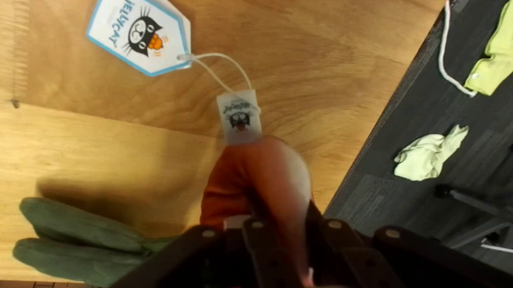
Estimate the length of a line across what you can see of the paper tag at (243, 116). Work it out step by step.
Real span ≈ 2.0 cm
Opposite edges: (221, 121), (259, 113)
Span in the image = √((259 - 221)² + (121 - 113)²) = 39 px
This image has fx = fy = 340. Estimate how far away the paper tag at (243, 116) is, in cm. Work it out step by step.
Distance = focal length · real span / span in the image = 340 · 2.0 / 39 = 17.4 cm
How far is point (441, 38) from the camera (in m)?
1.595
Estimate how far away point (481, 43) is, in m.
1.621
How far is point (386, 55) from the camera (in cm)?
22.7
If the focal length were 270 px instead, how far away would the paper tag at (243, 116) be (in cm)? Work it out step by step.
Distance = focal length · real span / span in the image = 270 · 2.0 / 39 = 13.8 cm
